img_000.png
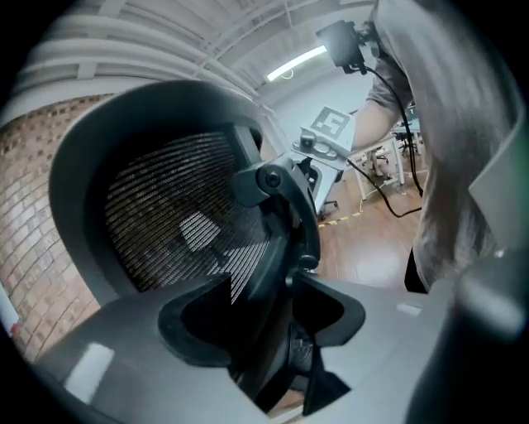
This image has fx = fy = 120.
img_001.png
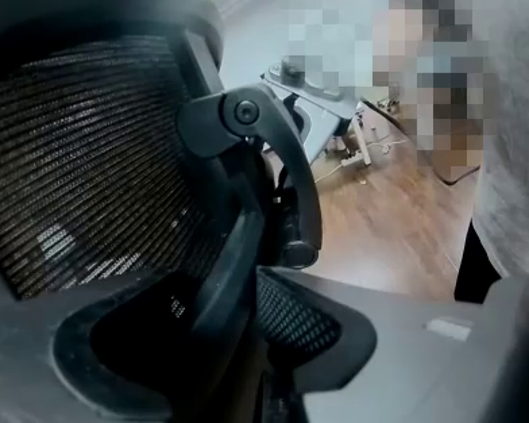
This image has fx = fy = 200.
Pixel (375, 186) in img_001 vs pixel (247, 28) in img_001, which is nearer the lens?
pixel (375, 186) in img_001

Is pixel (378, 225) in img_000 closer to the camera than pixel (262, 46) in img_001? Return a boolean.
true

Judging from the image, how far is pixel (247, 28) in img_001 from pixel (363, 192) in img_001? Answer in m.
2.739

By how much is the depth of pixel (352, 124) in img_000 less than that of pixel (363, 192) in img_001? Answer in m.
1.429

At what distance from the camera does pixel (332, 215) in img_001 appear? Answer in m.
1.586

